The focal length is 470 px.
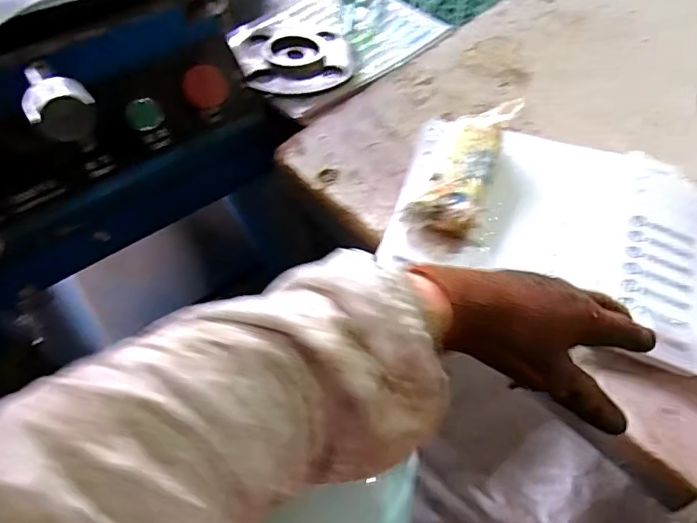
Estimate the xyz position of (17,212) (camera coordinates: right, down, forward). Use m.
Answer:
(-0.295, -0.044, 0.415)

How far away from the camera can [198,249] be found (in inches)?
41.17

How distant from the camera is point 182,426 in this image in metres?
0.174

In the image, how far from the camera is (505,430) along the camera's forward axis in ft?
1.900

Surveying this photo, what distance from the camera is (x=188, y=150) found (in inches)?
18.60

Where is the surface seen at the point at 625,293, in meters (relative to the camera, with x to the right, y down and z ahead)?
(0.224, 0.026, 0.378)

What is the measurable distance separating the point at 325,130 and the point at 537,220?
0.235 metres

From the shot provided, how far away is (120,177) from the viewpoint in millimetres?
460

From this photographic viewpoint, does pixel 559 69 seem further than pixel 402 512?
Yes

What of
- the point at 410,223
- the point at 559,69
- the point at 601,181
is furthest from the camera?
the point at 559,69

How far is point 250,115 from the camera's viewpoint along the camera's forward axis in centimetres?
50.1

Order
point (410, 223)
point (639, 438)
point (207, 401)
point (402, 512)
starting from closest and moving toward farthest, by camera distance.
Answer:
point (207, 401) < point (402, 512) < point (639, 438) < point (410, 223)

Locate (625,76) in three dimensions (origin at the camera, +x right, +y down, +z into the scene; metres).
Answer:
(0.332, -0.222, 0.558)

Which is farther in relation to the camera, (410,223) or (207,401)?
(410,223)

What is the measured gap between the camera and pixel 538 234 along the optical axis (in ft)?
1.351

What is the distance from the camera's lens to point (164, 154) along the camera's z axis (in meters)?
0.471

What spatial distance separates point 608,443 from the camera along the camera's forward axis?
0.351 metres

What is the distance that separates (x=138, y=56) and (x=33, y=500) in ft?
1.351

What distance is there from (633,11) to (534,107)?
25.9cm

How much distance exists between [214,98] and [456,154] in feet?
0.796

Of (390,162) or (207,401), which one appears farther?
(390,162)

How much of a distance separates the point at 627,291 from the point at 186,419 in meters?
0.355
